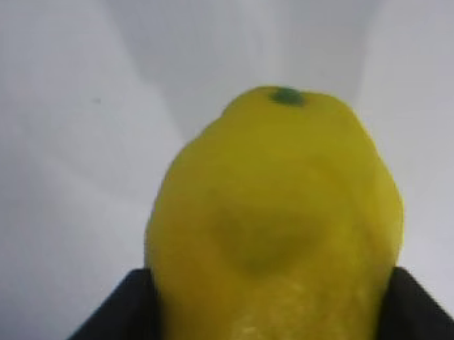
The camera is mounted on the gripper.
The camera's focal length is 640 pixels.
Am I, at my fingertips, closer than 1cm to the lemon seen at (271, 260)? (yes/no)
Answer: no
